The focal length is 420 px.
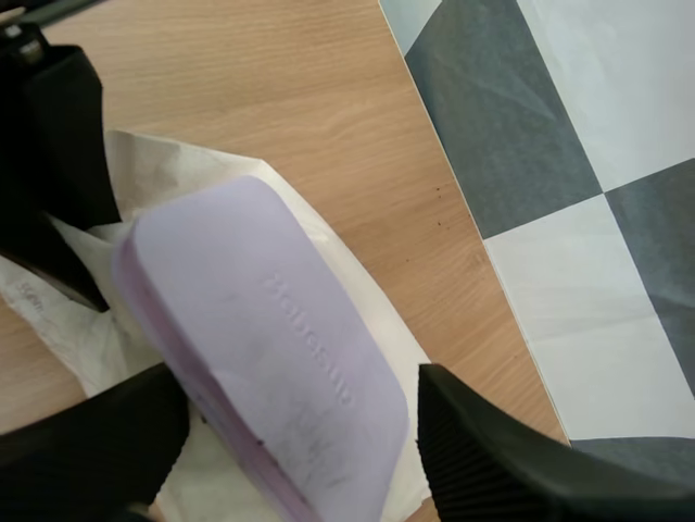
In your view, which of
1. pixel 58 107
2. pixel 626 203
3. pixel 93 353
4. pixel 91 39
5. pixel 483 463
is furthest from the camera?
pixel 626 203

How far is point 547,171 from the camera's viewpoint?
26.3 centimetres

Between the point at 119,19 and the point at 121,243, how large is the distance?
16.4 cm

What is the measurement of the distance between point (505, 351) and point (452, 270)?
0.225 feet

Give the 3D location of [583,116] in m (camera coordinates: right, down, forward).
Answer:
(0.135, -0.086, 0.241)

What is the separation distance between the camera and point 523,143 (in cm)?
26.8

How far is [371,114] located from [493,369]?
18.9 centimetres

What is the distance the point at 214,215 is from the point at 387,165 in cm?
16.3

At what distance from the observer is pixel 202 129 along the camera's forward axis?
226 mm

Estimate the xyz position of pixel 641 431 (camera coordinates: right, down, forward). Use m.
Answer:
(0.186, 0.106, 0.266)

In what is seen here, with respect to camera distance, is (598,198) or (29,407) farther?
(598,198)

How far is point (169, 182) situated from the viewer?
162 mm

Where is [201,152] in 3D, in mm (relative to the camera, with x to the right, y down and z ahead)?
(-60, -46, 170)

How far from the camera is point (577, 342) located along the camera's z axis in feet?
0.917

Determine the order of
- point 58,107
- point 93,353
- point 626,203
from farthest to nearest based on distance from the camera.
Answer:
point 626,203
point 93,353
point 58,107

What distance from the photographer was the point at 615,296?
25.7 cm

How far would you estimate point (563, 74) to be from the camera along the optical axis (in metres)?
0.242

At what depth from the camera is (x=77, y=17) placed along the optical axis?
208 millimetres

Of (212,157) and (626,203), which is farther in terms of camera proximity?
(626,203)

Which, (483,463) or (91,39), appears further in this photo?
(91,39)

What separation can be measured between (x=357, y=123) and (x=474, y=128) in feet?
0.264

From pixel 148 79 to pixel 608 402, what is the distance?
340 mm

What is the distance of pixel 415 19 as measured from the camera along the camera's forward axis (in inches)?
11.75
